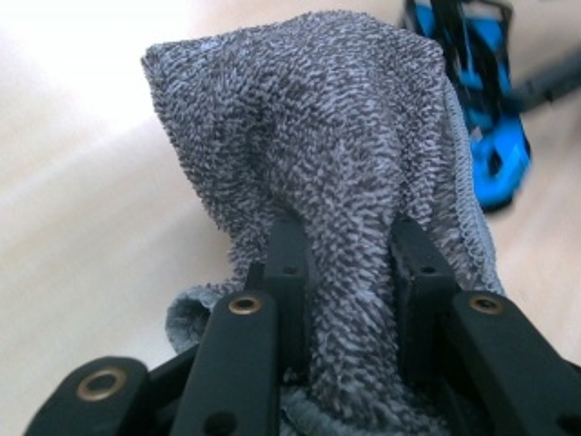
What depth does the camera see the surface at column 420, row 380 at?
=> Roughly 0.069 metres.
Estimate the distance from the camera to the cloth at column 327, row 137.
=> Roughly 0.081 metres.
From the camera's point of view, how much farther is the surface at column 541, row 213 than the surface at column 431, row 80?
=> Something like 0.097 metres.
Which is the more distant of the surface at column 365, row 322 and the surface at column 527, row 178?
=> Looks like the surface at column 527, row 178.
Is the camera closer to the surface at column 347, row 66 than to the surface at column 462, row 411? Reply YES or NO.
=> NO
